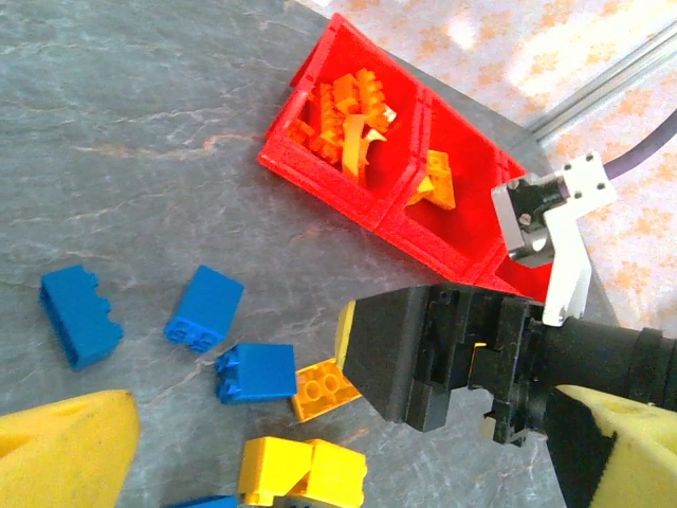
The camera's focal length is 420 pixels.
Q: Setting something down next to the blue brick located at <201, 322> but not between the yellow lego located at <325, 388> and the blue brick located at <201, 322>, which side of the blue brick located at <201, 322> should it go, left or right?
A: left
Q: Starting at the middle of the photo, does the path to the blue brick located at <201, 322> head away from or towards the left border?
A: towards
